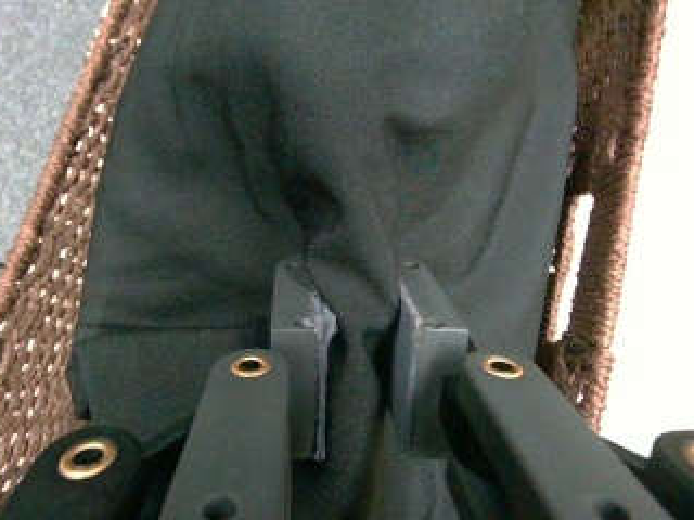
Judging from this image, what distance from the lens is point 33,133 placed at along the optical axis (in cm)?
103.6

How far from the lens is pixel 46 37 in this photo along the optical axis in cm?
109.4

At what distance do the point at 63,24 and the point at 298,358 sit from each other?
4.523ft

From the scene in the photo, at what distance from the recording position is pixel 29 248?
20.7 cm

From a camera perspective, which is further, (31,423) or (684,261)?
(684,261)

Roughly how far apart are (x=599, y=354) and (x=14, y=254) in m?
0.254

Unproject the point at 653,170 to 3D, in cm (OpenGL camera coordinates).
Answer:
(20.5, 6.1, -33.4)

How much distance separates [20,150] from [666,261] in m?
1.228

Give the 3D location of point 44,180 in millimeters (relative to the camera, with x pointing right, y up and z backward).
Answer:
(-145, 38, -212)

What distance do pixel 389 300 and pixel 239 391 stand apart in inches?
1.30

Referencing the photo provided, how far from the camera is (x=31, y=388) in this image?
0.232m

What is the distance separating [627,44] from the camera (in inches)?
9.16

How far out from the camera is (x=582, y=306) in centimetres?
20.9

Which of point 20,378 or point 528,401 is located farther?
point 20,378

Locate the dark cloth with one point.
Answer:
(324,163)

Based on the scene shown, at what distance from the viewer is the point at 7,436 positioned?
0.721 ft

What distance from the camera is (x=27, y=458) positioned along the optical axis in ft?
0.783

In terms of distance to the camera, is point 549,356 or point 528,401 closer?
point 528,401
